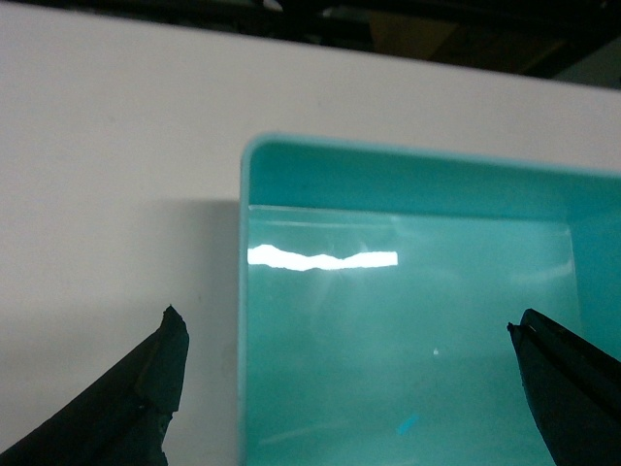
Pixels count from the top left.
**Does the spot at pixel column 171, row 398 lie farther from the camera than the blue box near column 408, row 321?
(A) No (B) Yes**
(A)

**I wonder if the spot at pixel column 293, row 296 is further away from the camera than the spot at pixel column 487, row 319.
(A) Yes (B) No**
(B)

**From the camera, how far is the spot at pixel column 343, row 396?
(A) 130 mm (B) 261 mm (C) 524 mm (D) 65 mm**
(B)

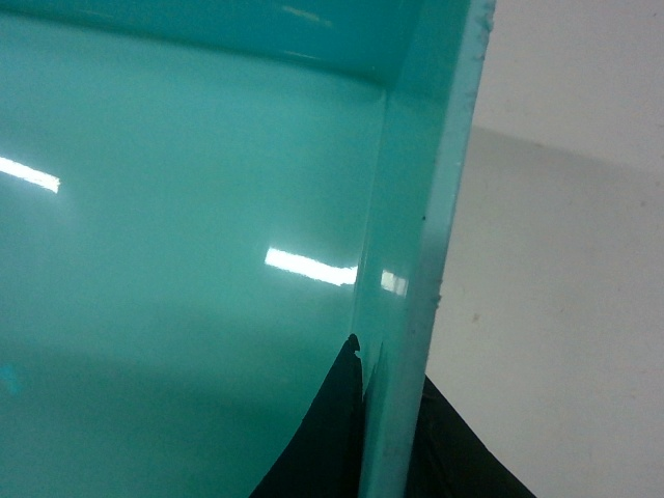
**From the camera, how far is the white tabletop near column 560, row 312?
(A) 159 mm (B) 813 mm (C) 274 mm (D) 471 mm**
(A)

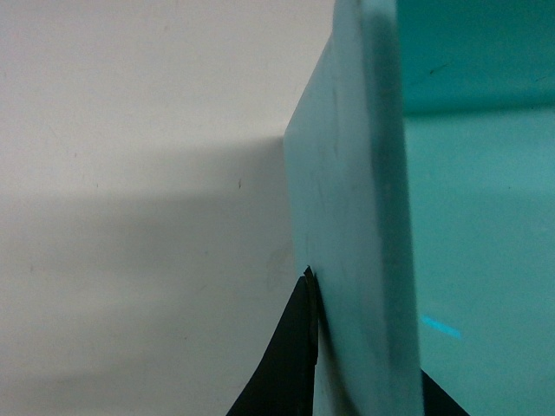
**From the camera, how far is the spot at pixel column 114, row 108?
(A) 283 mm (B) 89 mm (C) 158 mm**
(C)

